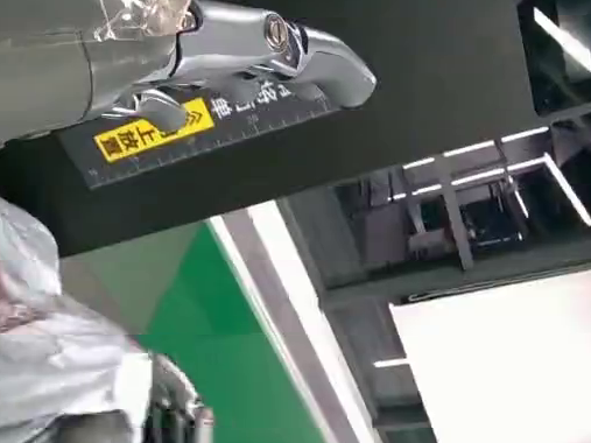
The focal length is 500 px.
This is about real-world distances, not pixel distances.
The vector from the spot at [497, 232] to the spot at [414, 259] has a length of fifty centimetres.
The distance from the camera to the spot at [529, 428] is three hundred sixteen centimetres.
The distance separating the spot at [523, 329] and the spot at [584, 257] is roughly fifty centimetres.
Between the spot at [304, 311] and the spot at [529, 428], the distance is one hundred fifty-three centimetres.
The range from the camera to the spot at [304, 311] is three hundred thirty-six centimetres.
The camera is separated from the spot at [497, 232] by two hundred ninety-six centimetres.
